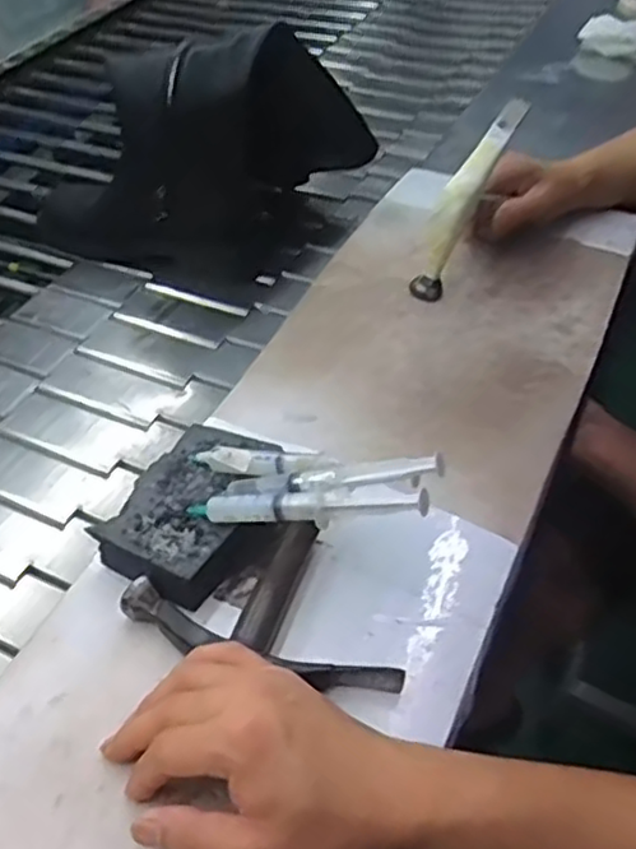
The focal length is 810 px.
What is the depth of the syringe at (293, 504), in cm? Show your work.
Edge pixels: (187, 513), (427, 500)
Physical size parallel to the image plane ~ 14.4 cm
Apparent size = sqrt((427 - 187)**2 + (513 - 500)**2) = 240 px
Depth = focal length * physical size / apparent size = 810 * 14.4 / 240 = 48.6 cm
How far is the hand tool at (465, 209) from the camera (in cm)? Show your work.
Edge pixels: (511, 100), (417, 299)
Physical size parallel to the image plane ~ 18.7 cm
Apparent size = sqrt((511 - 417)**2 + (299 - 100)**2) = 220 px
Depth = focal length * physical size / apparent size = 810 * 18.7 / 220 = 68.8 cm
